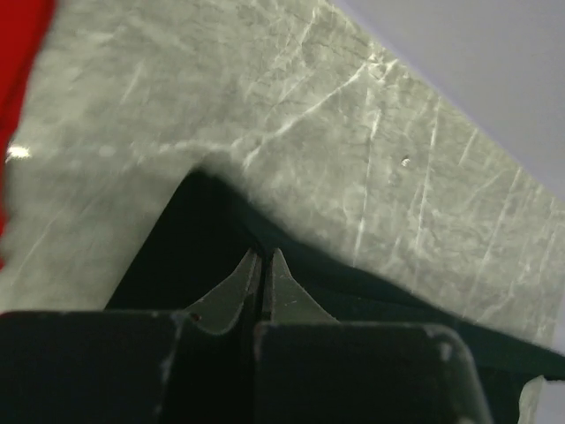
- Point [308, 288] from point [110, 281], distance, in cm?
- I get 16.4 centimetres.
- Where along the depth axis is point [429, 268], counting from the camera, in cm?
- Somewhere near 42.2 centimetres.
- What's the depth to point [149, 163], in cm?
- Around 22.6 centimetres.
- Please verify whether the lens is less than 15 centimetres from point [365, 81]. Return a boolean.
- false
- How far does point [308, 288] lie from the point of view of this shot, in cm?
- That's 31.2 centimetres.
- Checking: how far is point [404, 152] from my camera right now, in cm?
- I'd say 37.0 centimetres.
